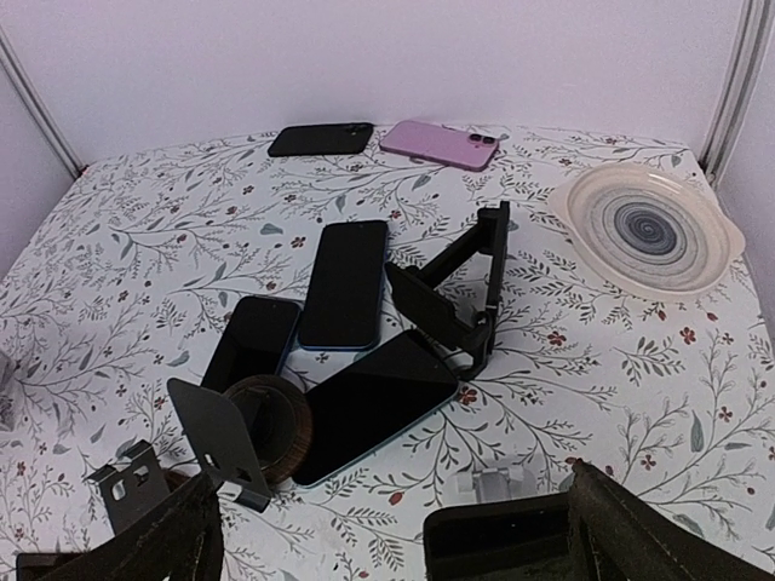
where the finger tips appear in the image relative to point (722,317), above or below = below
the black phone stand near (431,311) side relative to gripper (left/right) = right
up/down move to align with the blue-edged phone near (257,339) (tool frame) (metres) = 0.105 down
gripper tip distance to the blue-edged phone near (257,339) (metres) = 0.286
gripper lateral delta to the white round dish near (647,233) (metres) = 0.261 right
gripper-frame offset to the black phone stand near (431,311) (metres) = 0.031 right, 0.057 down and 0.203 forward
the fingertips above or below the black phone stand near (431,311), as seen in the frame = below
